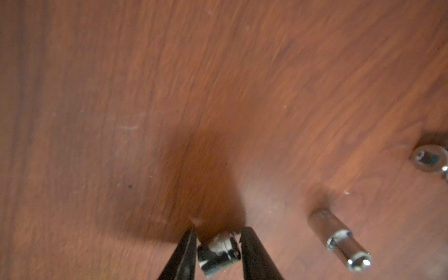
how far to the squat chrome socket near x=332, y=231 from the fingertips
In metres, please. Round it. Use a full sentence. The gap between the jaw tips and the squat chrome socket near x=332, y=231 is about 0.06 m.
